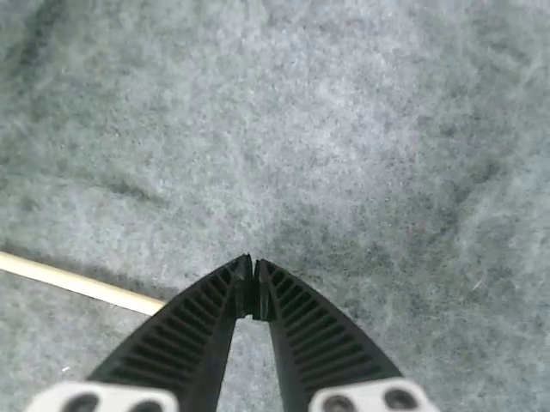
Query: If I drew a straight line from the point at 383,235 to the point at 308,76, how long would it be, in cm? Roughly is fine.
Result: Around 6 cm.
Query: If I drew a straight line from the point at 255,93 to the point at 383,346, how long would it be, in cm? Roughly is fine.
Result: Around 10 cm.
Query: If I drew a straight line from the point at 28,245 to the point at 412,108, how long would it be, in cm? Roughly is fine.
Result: Around 15 cm.
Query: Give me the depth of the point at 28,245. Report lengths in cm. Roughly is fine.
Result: Around 14 cm.
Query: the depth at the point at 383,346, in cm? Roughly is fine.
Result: Around 14 cm.
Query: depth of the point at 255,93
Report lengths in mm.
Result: Around 142 mm.
